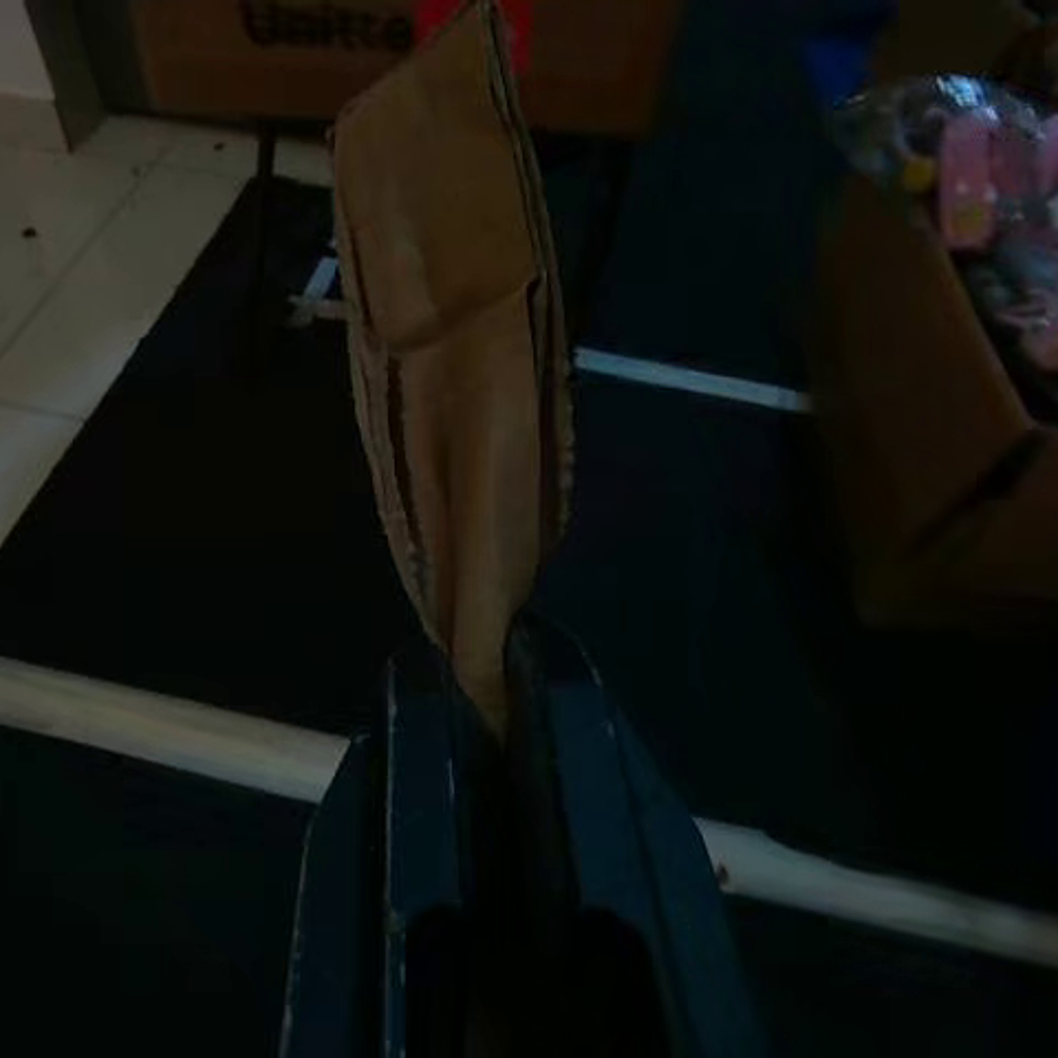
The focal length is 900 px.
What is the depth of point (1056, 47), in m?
1.110
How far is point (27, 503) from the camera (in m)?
1.034
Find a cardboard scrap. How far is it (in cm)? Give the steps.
Pixel: (461, 331)
Edges: (350, 381), (567, 353)
Apparent span = √((567 − 350)² + (381 − 353)²) = 219 px
True span ≈ 3.0 cm
Distance from the camera = focal length × true span / apparent span = 900 × 3.0 / 219 = 12.3 cm
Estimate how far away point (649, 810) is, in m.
0.073
